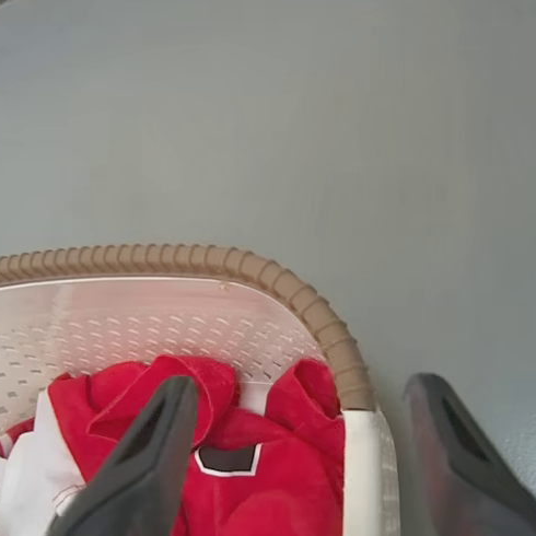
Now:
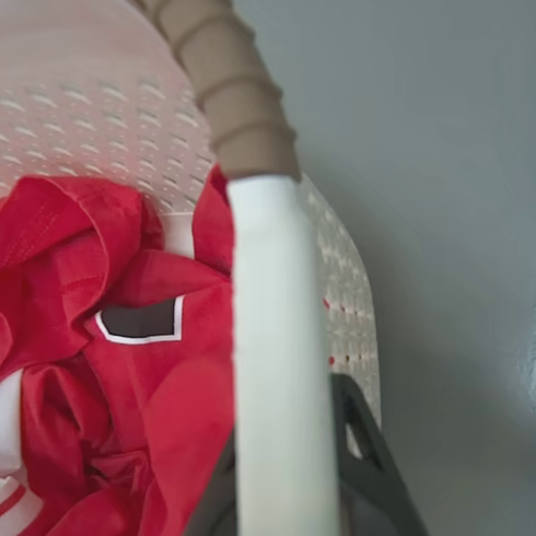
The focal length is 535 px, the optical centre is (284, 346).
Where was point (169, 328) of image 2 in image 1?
[248, 466]
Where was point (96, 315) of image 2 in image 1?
[195, 453]
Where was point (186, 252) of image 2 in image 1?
[257, 409]
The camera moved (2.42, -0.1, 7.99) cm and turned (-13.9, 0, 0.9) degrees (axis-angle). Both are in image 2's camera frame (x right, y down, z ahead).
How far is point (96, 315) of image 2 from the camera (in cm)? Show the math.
Same point in image 1: (195, 453)
Lens distortion: small
With the camera's turn undone = (195, 453) rotated by (13.9, 0, -0.9) degrees = (197, 323)
Parallax in x = 197 - 96 = 101 px
Pixels from centre = 197 - 284 = -87 px
Depth = (focal length * move right - pixels from centre * move ahead) / parallax = (535 * 2.42 - (-87) * 7.99) / 101 = (1294.7 - (-695.13)) / 101 = 1989.83 / 101 = 19.7 cm
